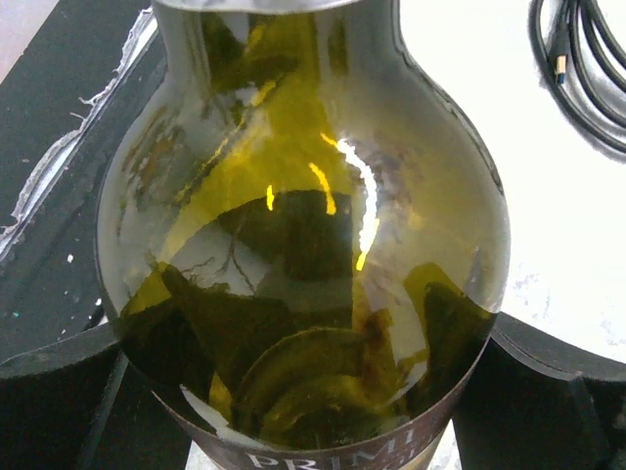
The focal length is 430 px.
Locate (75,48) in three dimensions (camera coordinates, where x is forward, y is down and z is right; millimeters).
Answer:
(257, -109, -139)

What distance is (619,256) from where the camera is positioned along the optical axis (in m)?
0.254

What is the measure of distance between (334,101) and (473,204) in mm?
32

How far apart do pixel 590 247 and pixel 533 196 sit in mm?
48

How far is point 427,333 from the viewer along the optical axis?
7.0cm

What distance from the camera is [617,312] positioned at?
0.252 m

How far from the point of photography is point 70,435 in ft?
0.227

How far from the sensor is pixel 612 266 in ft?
0.832

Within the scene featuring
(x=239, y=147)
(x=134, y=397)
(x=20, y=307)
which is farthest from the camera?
(x=20, y=307)

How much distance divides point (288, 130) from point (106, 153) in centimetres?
22.8

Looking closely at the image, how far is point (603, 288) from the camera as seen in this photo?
25.3cm

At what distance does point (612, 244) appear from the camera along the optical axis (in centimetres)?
25.4

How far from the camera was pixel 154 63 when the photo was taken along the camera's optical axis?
0.257 m

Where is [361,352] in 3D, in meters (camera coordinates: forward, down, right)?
(0.066, 0.018, 0.008)

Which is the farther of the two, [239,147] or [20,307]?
[20,307]

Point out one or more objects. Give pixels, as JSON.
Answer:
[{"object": "black coiled cable", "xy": [558, 67]}]

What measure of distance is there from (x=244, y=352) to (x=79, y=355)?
0.035 meters

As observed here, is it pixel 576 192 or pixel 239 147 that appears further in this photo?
pixel 576 192
